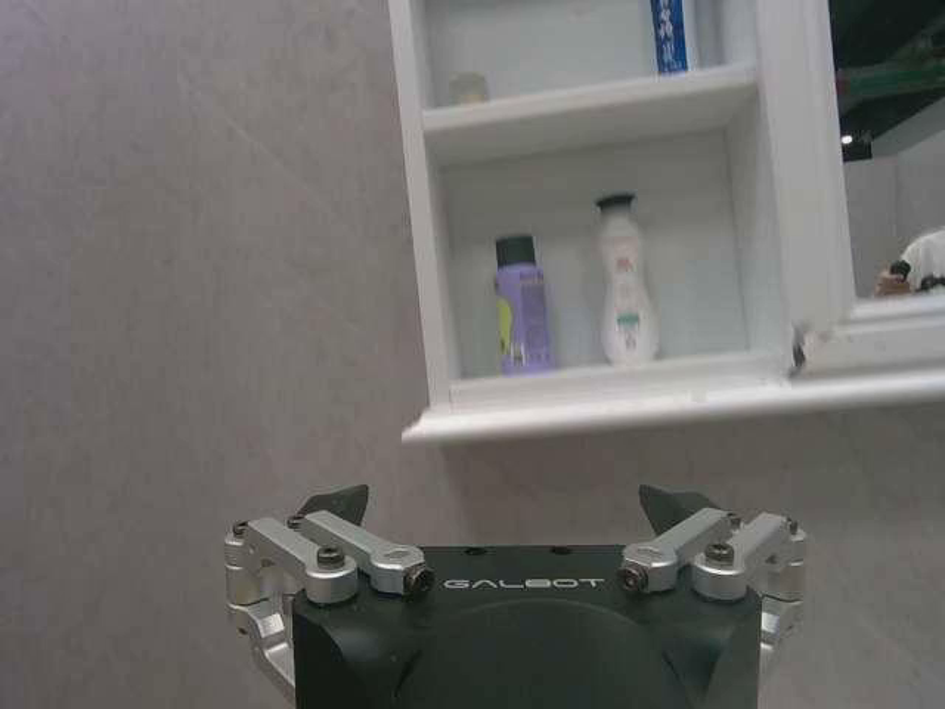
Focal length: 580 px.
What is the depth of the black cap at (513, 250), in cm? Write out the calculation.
True span ~ 3.3 cm
Endpoints: (496, 252), (534, 248)
Span in the image = sqrt((534 - 496)**2 + (252 - 248)**2) = 38 px
Distance from the camera = focal length * true span / span in the image = 580 * 3.3 / 38 = 50.4 cm
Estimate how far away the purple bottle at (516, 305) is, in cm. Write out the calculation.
True span ~ 4.0 cm
Endpoints: (498, 307), (544, 302)
Span in the image = sqrt((544 - 498)**2 + (307 - 302)**2) = 46 px
Distance from the camera = focal length * true span / span in the image = 580 * 4.0 / 46 = 50.4 cm
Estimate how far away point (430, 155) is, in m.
0.497
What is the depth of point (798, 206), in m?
0.425
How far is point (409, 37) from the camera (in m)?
0.475
